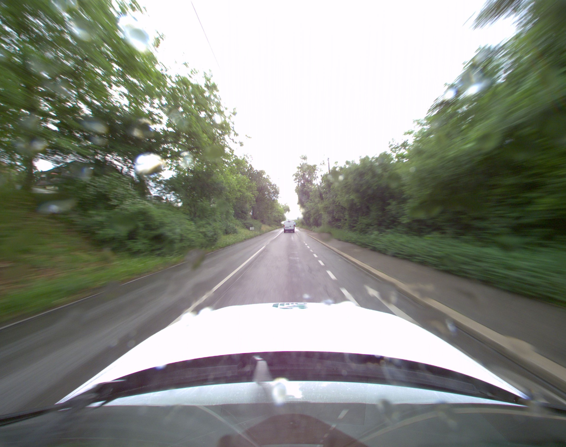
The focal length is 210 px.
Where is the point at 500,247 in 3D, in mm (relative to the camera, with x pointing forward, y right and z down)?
(4778, 4807, 558)

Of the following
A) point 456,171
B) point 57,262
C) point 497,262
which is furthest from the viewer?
point 57,262

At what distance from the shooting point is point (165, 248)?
9.90 metres

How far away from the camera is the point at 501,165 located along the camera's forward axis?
510 centimetres

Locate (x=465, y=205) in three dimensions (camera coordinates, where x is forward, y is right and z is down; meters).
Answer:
(6.02, 5.07, -0.46)

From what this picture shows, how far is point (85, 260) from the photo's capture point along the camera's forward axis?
7.40 metres

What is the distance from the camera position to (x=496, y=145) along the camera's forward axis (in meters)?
5.07

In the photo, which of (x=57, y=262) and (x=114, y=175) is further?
(x=114, y=175)

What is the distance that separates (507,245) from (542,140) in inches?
97.4

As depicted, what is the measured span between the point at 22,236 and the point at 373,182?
44.8ft

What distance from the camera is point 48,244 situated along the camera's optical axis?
7247mm

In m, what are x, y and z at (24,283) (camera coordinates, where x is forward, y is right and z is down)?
(5.26, -6.52, 1.51)

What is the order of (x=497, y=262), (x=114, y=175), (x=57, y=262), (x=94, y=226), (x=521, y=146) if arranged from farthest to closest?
(x=114, y=175) → (x=94, y=226) → (x=57, y=262) → (x=521, y=146) → (x=497, y=262)

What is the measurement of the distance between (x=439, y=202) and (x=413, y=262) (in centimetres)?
247

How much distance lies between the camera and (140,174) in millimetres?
12569

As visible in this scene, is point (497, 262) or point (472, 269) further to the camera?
point (472, 269)

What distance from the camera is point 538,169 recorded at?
439 centimetres

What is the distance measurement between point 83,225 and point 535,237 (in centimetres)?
1497

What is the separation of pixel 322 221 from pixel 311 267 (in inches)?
996

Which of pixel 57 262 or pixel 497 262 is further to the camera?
pixel 57 262

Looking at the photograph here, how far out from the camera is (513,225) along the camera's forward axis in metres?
5.11

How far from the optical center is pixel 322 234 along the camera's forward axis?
25061 millimetres

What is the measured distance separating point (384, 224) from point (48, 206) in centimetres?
1582
